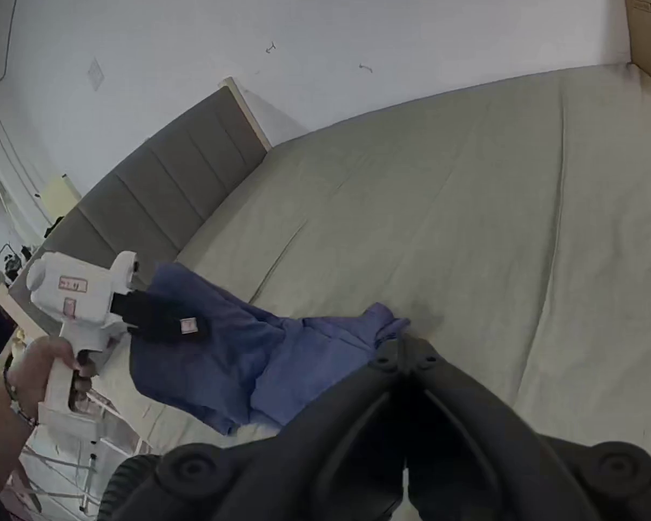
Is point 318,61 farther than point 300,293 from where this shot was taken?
Yes

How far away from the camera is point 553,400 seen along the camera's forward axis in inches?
8.59

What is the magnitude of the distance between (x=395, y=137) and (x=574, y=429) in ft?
2.535

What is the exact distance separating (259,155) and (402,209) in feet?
3.187

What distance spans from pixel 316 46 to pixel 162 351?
3.517 ft

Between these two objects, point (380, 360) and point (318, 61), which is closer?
point (380, 360)

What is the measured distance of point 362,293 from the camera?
450 millimetres

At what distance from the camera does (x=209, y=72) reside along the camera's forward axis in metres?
1.204

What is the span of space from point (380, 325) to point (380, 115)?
83.7cm

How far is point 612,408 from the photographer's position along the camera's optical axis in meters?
0.175

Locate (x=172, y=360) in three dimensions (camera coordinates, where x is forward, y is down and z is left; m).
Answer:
(0.354, 0.127, 0.196)

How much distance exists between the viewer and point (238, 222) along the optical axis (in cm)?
89.0

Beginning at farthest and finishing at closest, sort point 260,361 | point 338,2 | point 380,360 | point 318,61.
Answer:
point 318,61
point 338,2
point 260,361
point 380,360

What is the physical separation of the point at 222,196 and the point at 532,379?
1.153 meters

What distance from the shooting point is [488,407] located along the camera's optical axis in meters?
0.066

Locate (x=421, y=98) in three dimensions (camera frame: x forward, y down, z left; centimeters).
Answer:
(92.0, -56.1, -31.3)

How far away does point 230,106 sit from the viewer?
1180 millimetres

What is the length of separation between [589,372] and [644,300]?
110 millimetres

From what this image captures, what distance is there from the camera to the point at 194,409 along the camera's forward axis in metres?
0.367

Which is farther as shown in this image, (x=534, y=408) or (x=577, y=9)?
(x=577, y=9)

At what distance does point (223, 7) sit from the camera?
0.933 metres

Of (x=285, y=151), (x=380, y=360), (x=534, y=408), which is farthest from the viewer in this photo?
(x=285, y=151)

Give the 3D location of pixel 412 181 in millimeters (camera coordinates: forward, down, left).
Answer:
(582, -158, -172)
